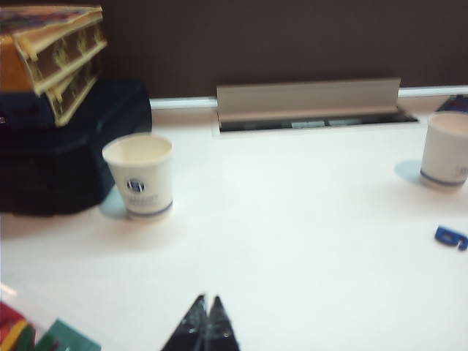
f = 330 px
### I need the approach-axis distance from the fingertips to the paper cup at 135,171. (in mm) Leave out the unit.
231

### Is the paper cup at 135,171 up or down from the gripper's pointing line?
down

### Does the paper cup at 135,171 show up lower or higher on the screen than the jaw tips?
higher

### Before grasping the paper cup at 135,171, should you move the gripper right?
no

